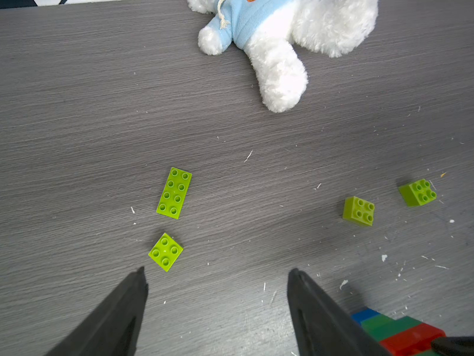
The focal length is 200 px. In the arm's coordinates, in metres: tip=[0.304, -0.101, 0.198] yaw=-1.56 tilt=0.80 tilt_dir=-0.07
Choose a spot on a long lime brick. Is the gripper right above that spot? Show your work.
Long lime brick: pixel (174, 193)
Where the gripper would land: (202, 257)
Offset right in the picture ≈ -0.041 m
Offset up in the picture ≈ 0.079 m
Picture right, in the arm's axes = (cos(yaw), sin(yaw)) = (cos(-1.56), sin(-1.56)) = (0.011, -1.000)
Picture up, in the arm's axes = (-sin(yaw), cos(yaw)) = (1.000, 0.011)
Move = offset right * picture right + offset up * picture up = -0.041 * (0.011, -1.000) + 0.079 * (1.000, 0.011) = (0.079, 0.042) m
New position = tip + move = (0.304, -0.101) + (0.079, 0.042) = (0.383, -0.059) m
Length of the move = sqrt(0.079^2 + 0.042^2) = 0.089 m
Lined up (within 0.02 m)? 0.089 >= 0.02, so no
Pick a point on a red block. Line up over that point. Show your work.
Red block: pixel (404, 333)
Where the gripper would land: (202, 257)
Offset right in the picture ≈ 0.211 m
Offset up in the picture ≈ -0.067 m
Picture right, in the arm's axes = (cos(yaw), sin(yaw)) = (cos(-1.56), sin(-1.56)) = (0.011, -1.000)
Picture up, in the arm's axes = (-sin(yaw), cos(yaw)) = (1.000, 0.011)
Move = offset right * picture right + offset up * picture up = 0.211 * (0.011, -1.000) + (-0.067) * (1.000, 0.011) = (-0.065, -0.212) m
New position = tip + move = (0.304, -0.101) + (-0.065, -0.212) = (0.239, -0.313) m
Length of the move = sqrt((-0.065)^2 + (-0.212)^2) = 0.222 m
Lined up before moving (within 0.02 m)? 0.222 >= 0.02, so no
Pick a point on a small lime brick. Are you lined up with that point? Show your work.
Small lime brick: pixel (165, 252)
Where the gripper would land: (202, 257)
Offset right in the picture ≈ -0.047 m
Offset up in the picture ≈ 0.007 m
Picture right, in the arm's axes = (cos(yaw), sin(yaw)) = (cos(-1.56), sin(-1.56)) = (0.011, -1.000)
Picture up, in the arm's axes = (-sin(yaw), cos(yaw)) = (1.000, 0.011)
Move = offset right * picture right + offset up * picture up = -0.047 * (0.011, -1.000) + 0.007 * (1.000, 0.011) = (0.006, 0.047) m
New position = tip + move = (0.304, -0.101) + (0.006, 0.047) = (0.310, -0.054) m
Length of the move = sqrt(0.006^2 + 0.047^2) = 0.047 m
Lined up (within 0.02 m)? 0.047 >= 0.02, so no
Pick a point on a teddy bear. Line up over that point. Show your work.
Teddy bear: pixel (293, 37)
Where the gripper would land: (202, 257)
Offset right in the picture ≈ 0.137 m
Offset up in the picture ≈ 0.310 m
Picture right, in the arm's axes = (cos(yaw), sin(yaw)) = (cos(-1.56), sin(-1.56)) = (0.011, -1.000)
Picture up, in the arm's axes = (-sin(yaw), cos(yaw)) = (1.000, 0.011)
Move = offset right * picture right + offset up * picture up = 0.137 * (0.011, -1.000) + 0.310 * (1.000, 0.011) = (0.312, -0.134) m
New position = tip + move = (0.304, -0.101) + (0.312, -0.134) = (0.616, -0.235) m
Length of the move = sqrt(0.312^2 + (-0.134)^2) = 0.340 m
Lined up before moving (within 0.02 m)? 0.340 >= 0.02, so no
